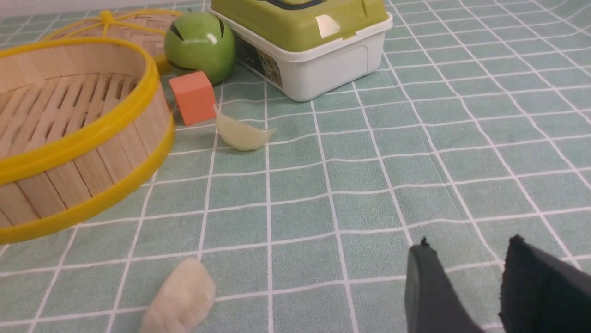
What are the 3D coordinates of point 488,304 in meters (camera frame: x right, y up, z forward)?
(0.106, -0.075, 0.241)

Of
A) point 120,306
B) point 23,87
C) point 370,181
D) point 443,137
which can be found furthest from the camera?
point 23,87

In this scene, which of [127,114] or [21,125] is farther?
[21,125]

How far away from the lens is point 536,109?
0.389m

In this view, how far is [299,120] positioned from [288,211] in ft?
0.403

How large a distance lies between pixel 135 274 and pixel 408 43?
1.347 ft

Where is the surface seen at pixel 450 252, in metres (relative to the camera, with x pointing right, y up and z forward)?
(0.095, -0.050, 0.271)

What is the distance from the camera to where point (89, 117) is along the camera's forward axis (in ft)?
1.223

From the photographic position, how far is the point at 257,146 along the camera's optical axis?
1.198 ft

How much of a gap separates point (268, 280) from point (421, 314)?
0.191 metres

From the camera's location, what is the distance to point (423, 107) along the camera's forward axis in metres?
0.406

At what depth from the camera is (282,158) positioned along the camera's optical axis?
360 millimetres

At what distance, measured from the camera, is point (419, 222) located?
29.3 cm

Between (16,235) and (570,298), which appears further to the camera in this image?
(16,235)

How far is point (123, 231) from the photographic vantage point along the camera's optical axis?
30.7 cm

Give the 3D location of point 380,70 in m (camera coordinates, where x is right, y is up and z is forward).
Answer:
(0.085, 0.117, 0.470)

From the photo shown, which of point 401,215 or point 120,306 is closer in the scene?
point 120,306

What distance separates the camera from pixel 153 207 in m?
0.324

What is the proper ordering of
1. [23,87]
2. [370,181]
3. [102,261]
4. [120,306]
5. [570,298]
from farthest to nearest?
1. [23,87]
2. [370,181]
3. [102,261]
4. [120,306]
5. [570,298]

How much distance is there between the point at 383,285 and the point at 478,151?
159 millimetres

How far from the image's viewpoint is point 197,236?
299 millimetres

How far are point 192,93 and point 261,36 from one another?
0.086 m

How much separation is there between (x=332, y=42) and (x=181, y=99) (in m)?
0.149
